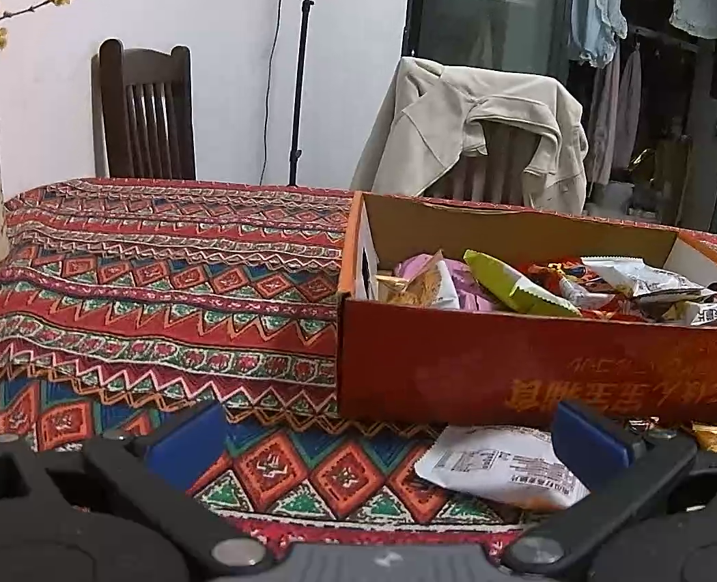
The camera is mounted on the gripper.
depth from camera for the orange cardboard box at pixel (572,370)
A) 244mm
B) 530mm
A
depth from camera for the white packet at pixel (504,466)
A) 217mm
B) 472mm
A
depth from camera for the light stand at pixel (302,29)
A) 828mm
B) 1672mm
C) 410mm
B
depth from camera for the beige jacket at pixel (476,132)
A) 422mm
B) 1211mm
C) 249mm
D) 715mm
B
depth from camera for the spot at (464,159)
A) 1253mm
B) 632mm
A
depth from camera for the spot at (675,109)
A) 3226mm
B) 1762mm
A
